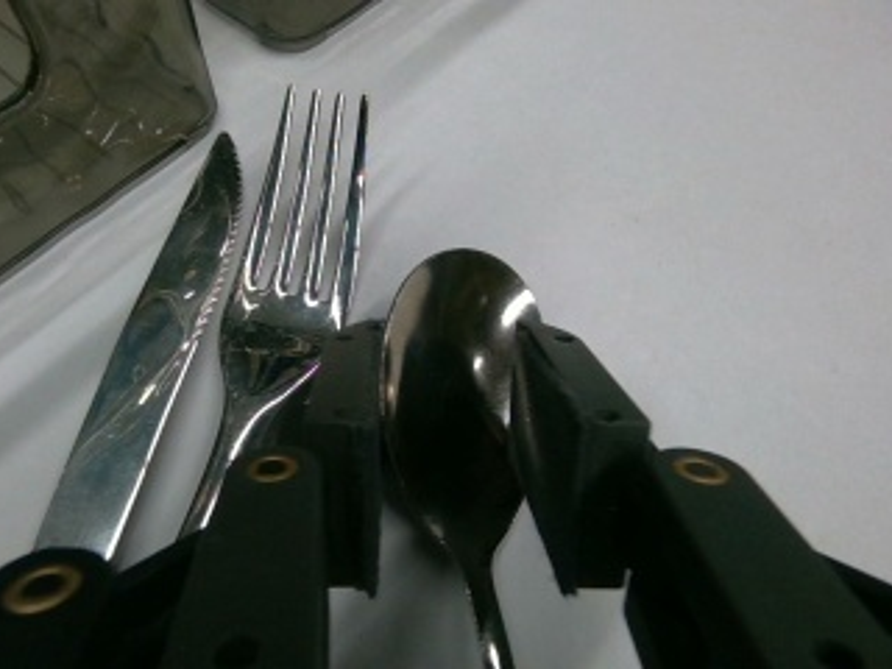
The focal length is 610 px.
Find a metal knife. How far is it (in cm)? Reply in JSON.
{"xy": [85, 519], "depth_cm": 9.9}
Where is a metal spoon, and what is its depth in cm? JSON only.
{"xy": [464, 299], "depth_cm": 9.9}
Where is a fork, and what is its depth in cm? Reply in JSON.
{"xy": [285, 308], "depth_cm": 12.2}
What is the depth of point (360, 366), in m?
0.086
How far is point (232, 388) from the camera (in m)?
0.113
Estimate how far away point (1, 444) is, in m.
0.109
